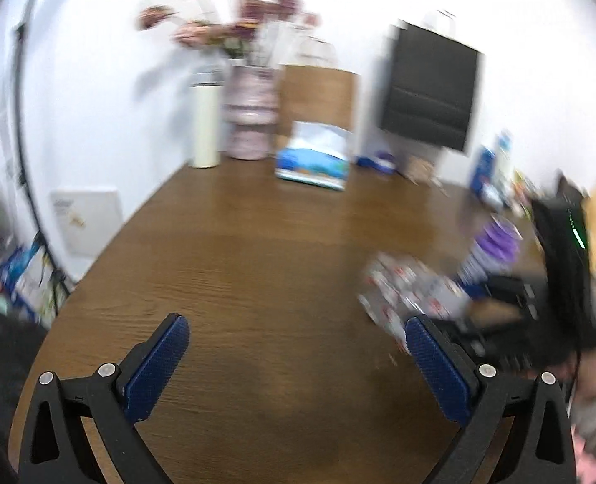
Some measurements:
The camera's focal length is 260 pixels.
Guess how far the surface at 145,408 is from the lens. Use a full sentence.
From the viewpoint of this photo, the surface at 145,408 is 0.06 meters away.
Guess how far the surface at 219,65 is from the lens. Use a full sentence.
From the viewpoint of this photo, the surface at 219,65 is 0.43 meters away.
Guess how far the surface at 331,241 is from the lens. Use a full sentence.
From the viewpoint of this photo, the surface at 331,241 is 0.35 meters away.
Guess how far the surface at 339,258 is from the lens. Use a full sentence.
From the viewpoint of this photo, the surface at 339,258 is 0.32 meters away.
Guess how far the surface at 221,84 is from the lens. Use a full sentence.
From the viewpoint of this photo, the surface at 221,84 is 0.46 meters away.
Guess how far the surface at 167,412 is from the lens. Use a full sentence.
From the viewpoint of this photo, the surface at 167,412 is 0.14 meters away.
